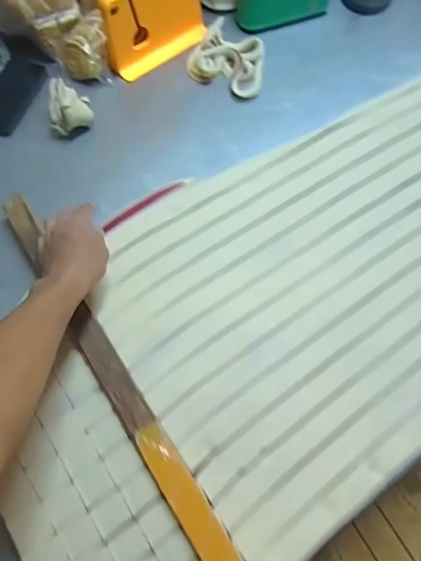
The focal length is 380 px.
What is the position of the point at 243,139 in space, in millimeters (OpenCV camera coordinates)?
(60, -261, 709)

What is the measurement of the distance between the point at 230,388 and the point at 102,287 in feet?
0.765

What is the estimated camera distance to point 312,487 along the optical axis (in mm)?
483

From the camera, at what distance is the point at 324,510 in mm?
473

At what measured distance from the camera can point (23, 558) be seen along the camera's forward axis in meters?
0.443

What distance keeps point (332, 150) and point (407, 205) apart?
0.160 m

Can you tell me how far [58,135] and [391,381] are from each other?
0.684 meters

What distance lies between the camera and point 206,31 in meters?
0.777

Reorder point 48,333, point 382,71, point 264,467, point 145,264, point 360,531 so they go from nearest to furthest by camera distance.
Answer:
point 48,333, point 264,467, point 145,264, point 382,71, point 360,531

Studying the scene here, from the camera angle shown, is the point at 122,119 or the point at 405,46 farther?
the point at 405,46

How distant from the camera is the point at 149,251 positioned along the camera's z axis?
0.600 m

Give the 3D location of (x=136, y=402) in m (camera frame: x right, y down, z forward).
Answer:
(-0.097, 0.159, 0.502)

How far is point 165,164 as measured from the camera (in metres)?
0.699

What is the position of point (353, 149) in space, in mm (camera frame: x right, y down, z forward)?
(255, -234, 686)

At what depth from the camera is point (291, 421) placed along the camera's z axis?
51.2 cm

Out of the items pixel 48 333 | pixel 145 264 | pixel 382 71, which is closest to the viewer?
pixel 48 333

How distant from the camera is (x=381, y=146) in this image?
27.12 inches

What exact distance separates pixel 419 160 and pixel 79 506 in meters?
0.747

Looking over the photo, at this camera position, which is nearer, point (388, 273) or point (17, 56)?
point (388, 273)

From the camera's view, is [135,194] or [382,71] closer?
[135,194]

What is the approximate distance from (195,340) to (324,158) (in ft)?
1.298

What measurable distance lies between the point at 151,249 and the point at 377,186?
1.304 ft

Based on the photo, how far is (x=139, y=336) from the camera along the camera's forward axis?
54.8 cm
